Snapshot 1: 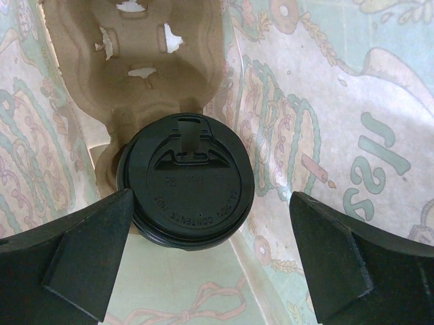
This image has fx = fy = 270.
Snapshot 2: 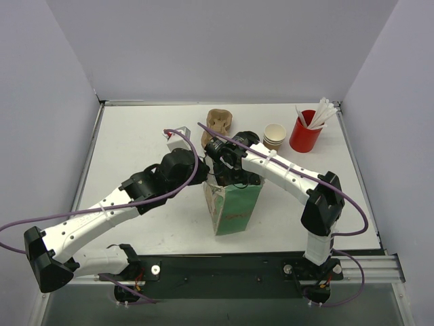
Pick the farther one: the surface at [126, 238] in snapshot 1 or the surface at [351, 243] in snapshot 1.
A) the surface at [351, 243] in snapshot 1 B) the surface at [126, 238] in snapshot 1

B)

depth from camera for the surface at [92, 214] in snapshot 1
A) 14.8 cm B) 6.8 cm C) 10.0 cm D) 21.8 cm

C)

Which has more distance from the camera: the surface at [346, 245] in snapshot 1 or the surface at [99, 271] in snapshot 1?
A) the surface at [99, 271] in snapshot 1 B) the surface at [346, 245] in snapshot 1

A)

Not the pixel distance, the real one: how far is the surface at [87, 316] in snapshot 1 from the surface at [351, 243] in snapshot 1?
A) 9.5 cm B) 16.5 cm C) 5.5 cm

A)

